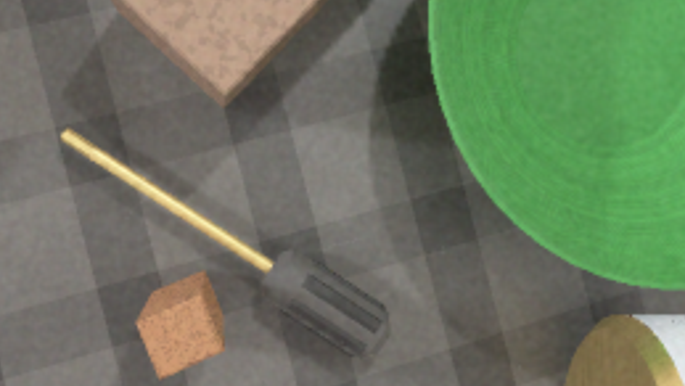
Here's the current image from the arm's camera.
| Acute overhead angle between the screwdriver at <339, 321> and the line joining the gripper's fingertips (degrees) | 34 |
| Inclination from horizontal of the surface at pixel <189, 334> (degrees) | 0 |
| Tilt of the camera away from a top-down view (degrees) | 8 |
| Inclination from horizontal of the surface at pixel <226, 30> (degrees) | 0 |
